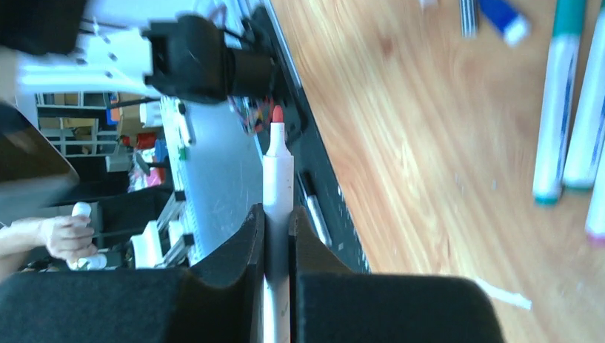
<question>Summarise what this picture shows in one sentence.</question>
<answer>A robot gripper holds a red-tipped white marker over a wooden-looking table with other markers on it, with a cluttered room in the background.</answer>
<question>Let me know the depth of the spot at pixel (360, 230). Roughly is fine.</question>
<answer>317mm</answer>
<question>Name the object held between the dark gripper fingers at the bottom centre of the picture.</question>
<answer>It is a white marker with a red tip.</answer>
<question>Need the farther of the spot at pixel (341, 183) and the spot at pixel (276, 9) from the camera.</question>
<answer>the spot at pixel (276, 9)</answer>
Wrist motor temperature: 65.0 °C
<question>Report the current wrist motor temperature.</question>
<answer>The wrist motor temperature is 65.0 °C.</answer>
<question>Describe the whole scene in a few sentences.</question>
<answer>A dark gripper holds an uncapped white marker with a red tip above a light wood-grain surface. More white markers with coloured ends lie on the right, near a blue cap at the top. On the left, the blurry background shows part of a robot arm, a person's hand and a cluttered room with shelves.</answer>
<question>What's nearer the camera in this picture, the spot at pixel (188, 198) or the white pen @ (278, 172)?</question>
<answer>the white pen @ (278, 172)</answer>
